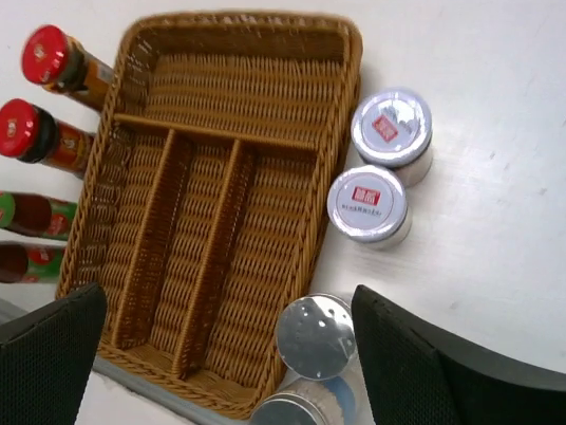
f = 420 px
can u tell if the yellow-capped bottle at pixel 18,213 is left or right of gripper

left

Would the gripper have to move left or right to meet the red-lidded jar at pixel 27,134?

left

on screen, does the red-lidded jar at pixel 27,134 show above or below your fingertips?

above

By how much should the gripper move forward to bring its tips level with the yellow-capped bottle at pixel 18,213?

roughly 23.2 centimetres

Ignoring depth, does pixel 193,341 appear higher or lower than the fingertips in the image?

lower

